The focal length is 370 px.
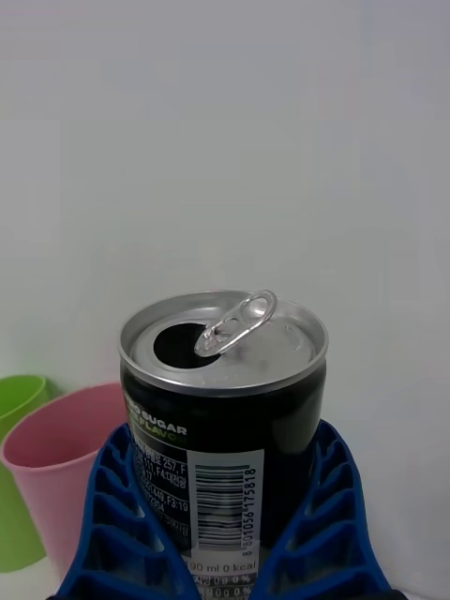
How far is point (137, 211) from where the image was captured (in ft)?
1.325

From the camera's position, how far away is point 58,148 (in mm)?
434

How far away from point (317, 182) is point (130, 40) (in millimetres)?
239

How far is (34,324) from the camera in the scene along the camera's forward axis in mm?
549

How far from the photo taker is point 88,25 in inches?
14.98

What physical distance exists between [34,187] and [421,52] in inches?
17.17

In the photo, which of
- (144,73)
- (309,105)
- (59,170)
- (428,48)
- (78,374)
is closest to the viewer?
(428,48)

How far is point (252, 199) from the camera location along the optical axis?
34.1 centimetres

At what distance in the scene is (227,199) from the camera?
35.2 cm

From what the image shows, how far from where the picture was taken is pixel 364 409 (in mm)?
347

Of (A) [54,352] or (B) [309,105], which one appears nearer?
(B) [309,105]

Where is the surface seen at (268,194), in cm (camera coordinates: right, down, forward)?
(4.3, -9.8, 33.3)

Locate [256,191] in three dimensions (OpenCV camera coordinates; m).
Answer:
(0.032, -0.102, 0.338)

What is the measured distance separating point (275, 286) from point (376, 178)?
126mm

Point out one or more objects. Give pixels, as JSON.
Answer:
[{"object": "can", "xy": [226, 412]}]

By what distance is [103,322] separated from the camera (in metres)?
0.478

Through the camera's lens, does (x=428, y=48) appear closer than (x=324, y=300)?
Yes

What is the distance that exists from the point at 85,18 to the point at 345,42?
0.905 feet
